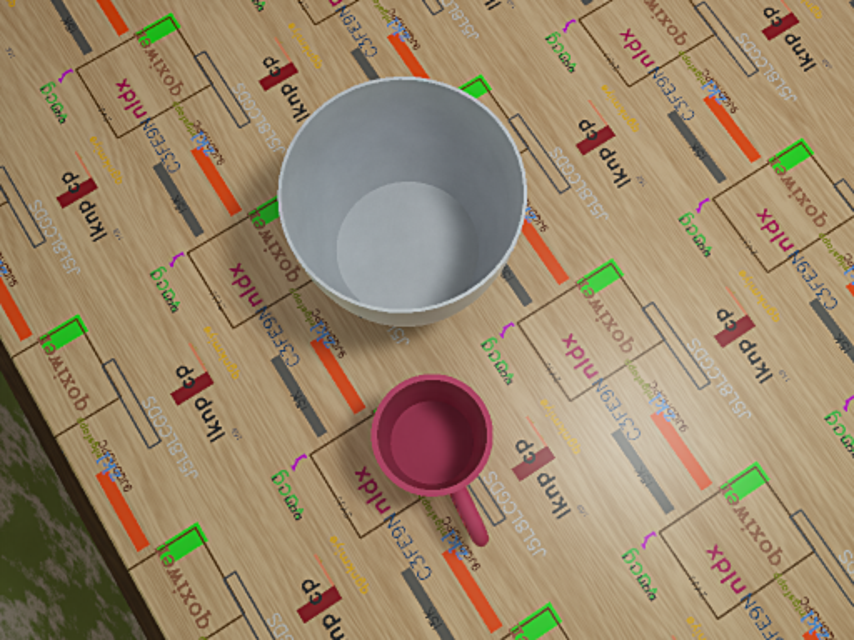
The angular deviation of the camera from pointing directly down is 12°.
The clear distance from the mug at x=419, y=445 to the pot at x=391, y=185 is 3 cm.
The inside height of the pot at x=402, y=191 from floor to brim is 11 cm.
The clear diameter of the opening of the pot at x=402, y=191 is 13 cm.
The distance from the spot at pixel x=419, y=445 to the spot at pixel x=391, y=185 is 18 cm.
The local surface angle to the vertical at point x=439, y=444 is 90°.
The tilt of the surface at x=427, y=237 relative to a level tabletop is 0°.
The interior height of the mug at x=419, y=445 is 6 cm.
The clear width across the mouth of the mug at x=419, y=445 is 6 cm.
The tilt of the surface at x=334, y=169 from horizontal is 78°.
